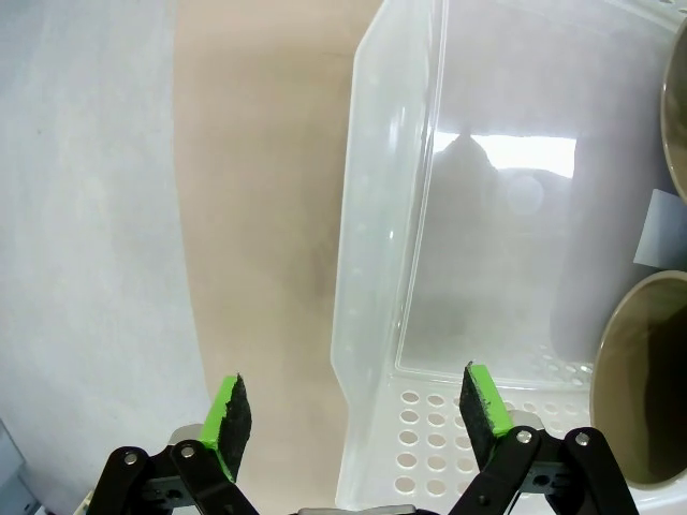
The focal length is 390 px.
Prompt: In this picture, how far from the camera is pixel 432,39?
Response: 4.9 inches.

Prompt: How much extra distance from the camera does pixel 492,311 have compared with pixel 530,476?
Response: 3.1 inches.

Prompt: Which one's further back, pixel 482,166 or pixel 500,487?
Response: Pixel 482,166.

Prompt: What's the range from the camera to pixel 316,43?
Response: 5.2 inches.

